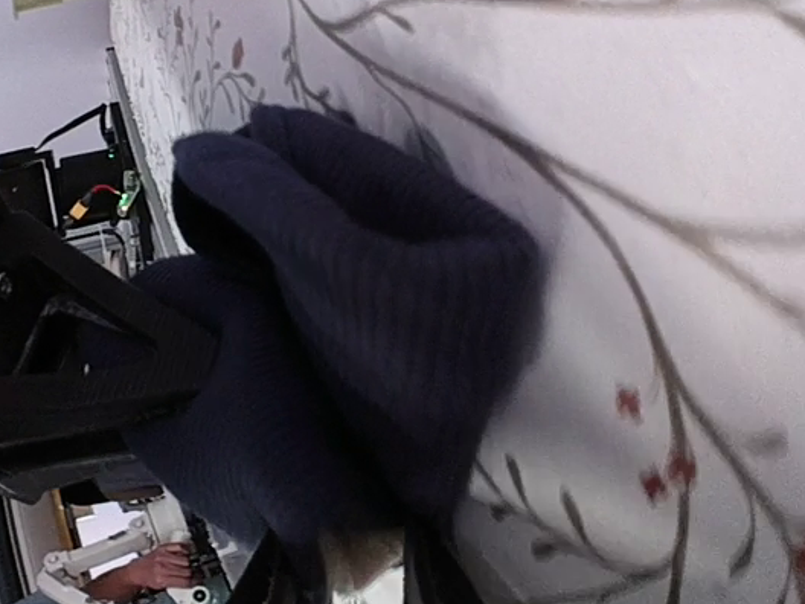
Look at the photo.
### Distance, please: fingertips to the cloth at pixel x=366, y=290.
5.7 cm

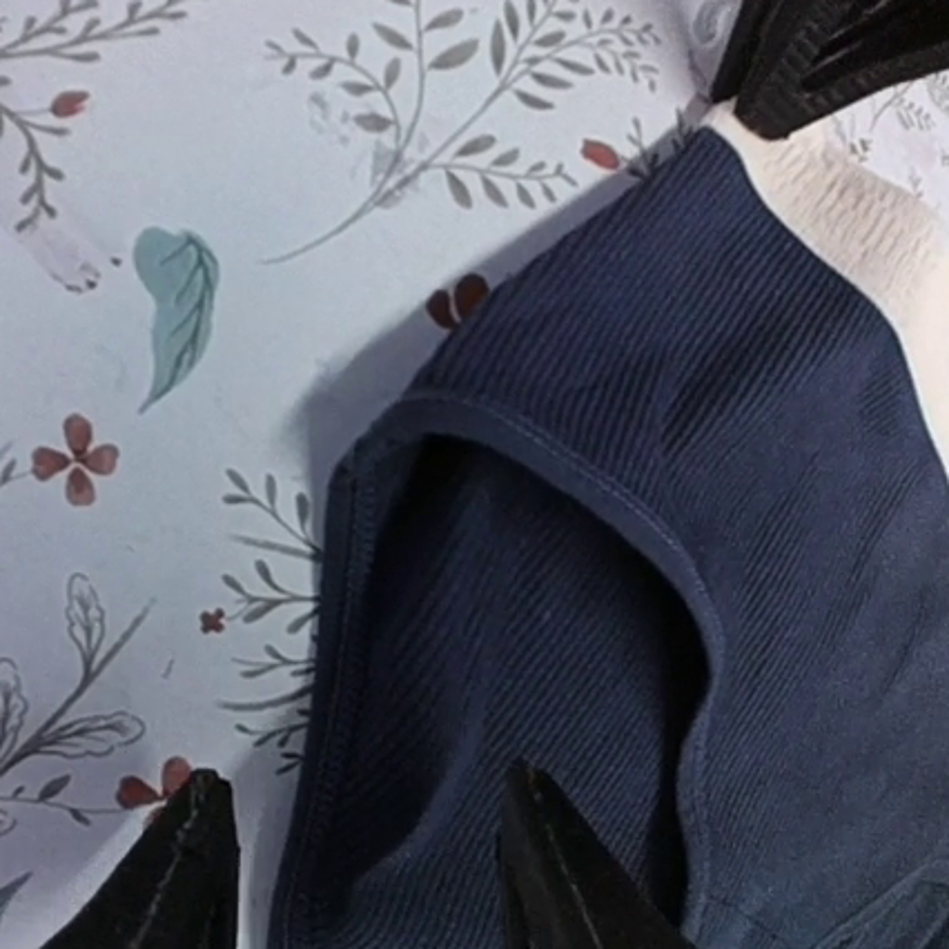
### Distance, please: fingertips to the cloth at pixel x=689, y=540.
7.5 cm

